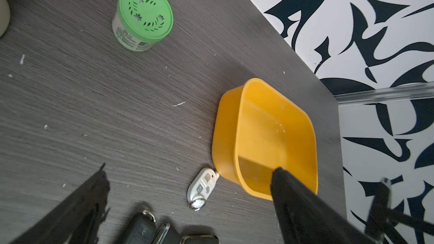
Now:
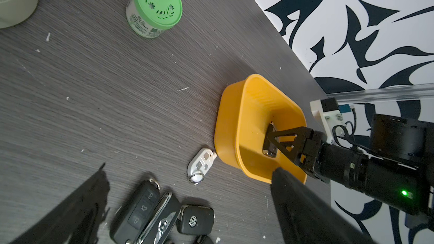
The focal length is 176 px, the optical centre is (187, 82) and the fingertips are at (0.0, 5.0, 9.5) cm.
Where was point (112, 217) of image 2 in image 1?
out of view
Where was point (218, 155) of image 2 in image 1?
[220, 174]
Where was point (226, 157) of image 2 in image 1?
[226, 174]
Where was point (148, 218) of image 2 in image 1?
out of view
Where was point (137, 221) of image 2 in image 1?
out of view
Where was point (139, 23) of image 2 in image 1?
[126, 37]
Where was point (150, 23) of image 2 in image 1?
[137, 37]
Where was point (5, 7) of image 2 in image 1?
out of view
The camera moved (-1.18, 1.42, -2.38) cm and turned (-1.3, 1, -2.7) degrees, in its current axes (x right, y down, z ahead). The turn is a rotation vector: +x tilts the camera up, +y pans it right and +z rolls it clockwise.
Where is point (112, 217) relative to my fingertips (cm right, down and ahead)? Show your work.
In image 1: out of view, so can't triangulate
Estimated depth: about 20.8 cm
Right of the camera: about -9.0 cm
Down from the camera: about 15.0 cm
From the fingertips = (right, down, depth) - fingertips = (-9.0, 15.0, 20.8) - (0.0, 5.0, 9.5) = (-9.0, 10.0, 11.3) cm
Between the fingers? no
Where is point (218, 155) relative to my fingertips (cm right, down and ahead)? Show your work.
In image 1: (220, 174)
Lens distortion: small
Without the rotation = (220, 174) rotated by (1.3, -1, 2.7) degrees = (212, 170)
Parallax in y = 170 - 155 = 15 px
Pixels from centre = 170 - 82 = 88 px
Depth = (focal length * move down - pixels from centre * move ahead) / parallax = (176 * 1.42 - 88 * (-2.38)) / 15 = (249.92 - (-209.44)) / 15 = 459.36 / 15 = 30.6 cm
Right of the camera: about 5.4 cm
Down from the camera: about 11.9 cm
From the fingertips = (right, down, depth) - fingertips = (5.4, 11.9, 30.6) - (0.0, 5.0, 9.5) = (5.4, 6.9, 21.1) cm
Between the fingers? no
